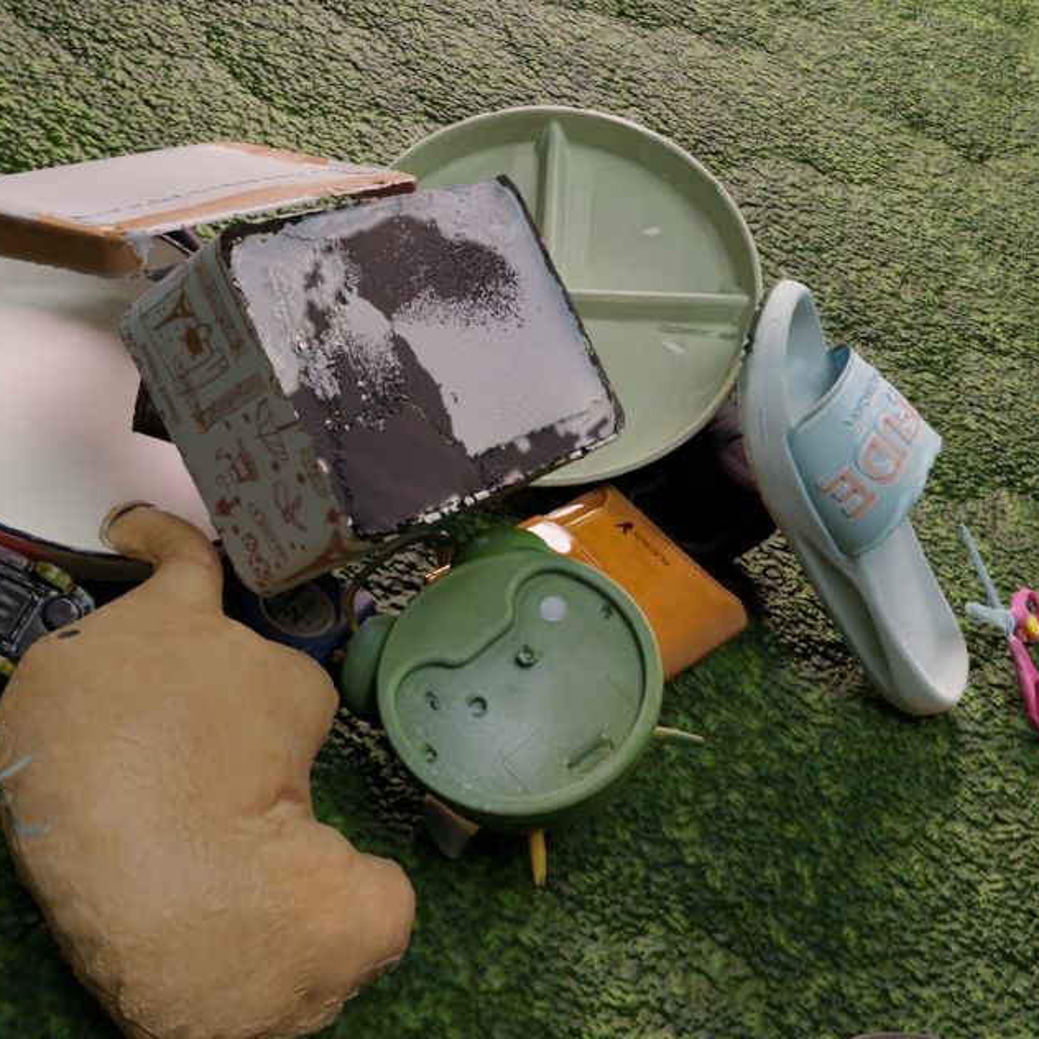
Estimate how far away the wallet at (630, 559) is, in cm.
72.4
